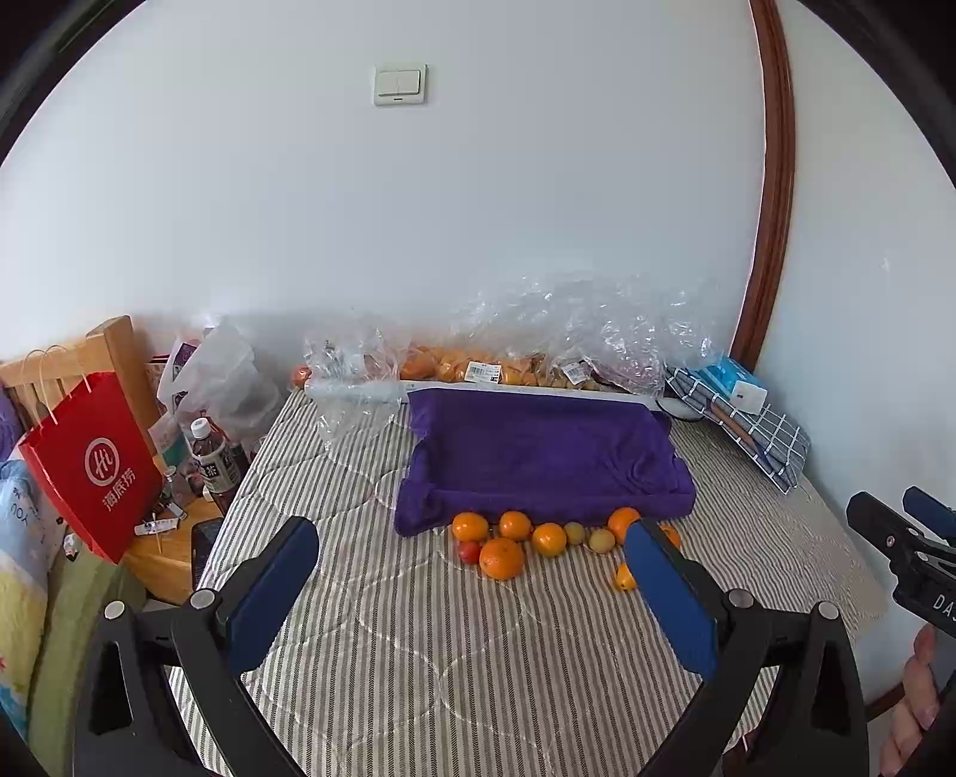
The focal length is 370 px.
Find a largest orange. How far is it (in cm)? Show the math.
Location: (502, 559)
Endpoints: (478, 559), (524, 559)
Span in pixels = 524 - 478 = 46 px
Real span ≈ 4.2 cm
Distance from the camera = focal length · real span / span in pixels = 370 · 4.2 / 46 = 33.8 cm
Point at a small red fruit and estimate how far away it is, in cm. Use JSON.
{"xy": [469, 551], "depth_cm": 33.7}
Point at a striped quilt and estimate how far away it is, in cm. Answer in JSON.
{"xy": [417, 645], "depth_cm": 26.2}
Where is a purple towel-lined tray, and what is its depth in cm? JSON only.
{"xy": [538, 449], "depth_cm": 48.2}
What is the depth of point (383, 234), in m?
0.57
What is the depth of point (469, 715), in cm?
21.2
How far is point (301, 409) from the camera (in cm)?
53.5
